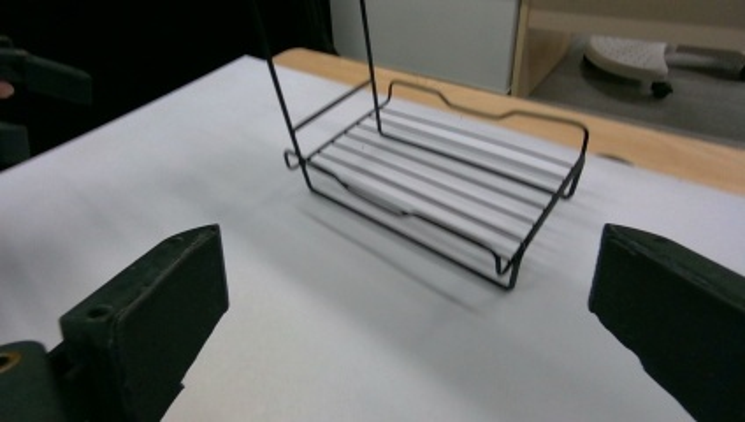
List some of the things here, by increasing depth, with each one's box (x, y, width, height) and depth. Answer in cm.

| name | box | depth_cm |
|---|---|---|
| black wire rack | [255, 0, 334, 290] | 32.1 |
| white cabinet | [330, 0, 188, 93] | 141.6 |
| white office chair base | [585, 35, 88, 63] | 145.9 |

